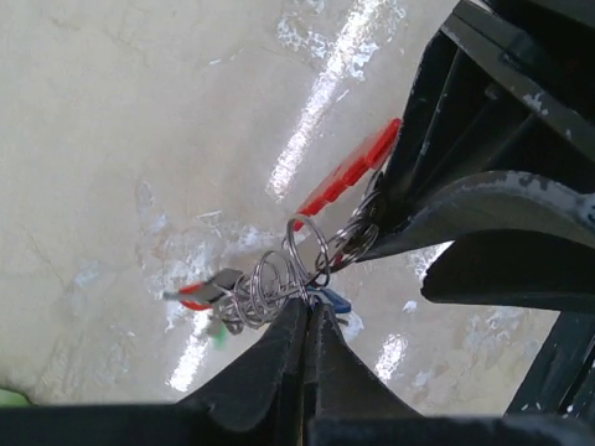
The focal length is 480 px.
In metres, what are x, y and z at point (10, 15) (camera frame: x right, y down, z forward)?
(-0.216, -0.156, 0.381)

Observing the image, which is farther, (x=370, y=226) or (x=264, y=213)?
(x=264, y=213)

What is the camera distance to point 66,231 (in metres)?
0.389

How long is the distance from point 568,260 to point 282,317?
79mm

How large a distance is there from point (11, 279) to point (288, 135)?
246 mm

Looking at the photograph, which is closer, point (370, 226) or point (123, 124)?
point (370, 226)

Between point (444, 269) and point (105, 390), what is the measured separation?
32.4 centimetres

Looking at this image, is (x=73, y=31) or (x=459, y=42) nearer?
(x=459, y=42)

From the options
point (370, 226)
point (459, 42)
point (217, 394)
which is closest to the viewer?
point (217, 394)

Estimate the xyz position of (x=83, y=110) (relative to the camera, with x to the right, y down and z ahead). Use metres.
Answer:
(-0.162, -0.085, 0.381)

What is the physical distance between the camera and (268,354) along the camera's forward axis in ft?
0.327

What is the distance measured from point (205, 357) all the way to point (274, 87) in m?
0.216

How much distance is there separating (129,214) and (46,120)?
0.313 feet

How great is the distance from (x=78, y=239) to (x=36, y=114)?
0.330ft

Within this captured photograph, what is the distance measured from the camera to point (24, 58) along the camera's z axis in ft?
1.255

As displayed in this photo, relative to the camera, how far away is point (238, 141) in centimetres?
37.2

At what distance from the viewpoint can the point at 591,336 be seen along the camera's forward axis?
35.8 centimetres

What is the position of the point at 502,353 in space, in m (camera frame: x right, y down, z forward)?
(0.161, 0.103, 0.365)

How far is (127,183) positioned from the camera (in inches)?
15.04

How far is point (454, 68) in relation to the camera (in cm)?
12.4

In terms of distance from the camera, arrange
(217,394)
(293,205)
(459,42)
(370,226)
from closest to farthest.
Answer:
(217,394) → (459,42) → (370,226) → (293,205)

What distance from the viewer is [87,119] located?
38.2 centimetres

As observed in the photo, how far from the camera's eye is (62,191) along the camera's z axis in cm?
38.7
